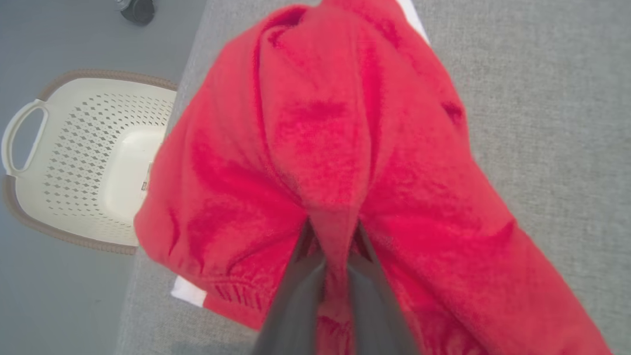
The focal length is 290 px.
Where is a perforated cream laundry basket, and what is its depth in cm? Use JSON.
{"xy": [82, 149], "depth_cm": 47.8}
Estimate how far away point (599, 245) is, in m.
0.121
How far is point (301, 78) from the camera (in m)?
0.085
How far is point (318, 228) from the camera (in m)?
0.080
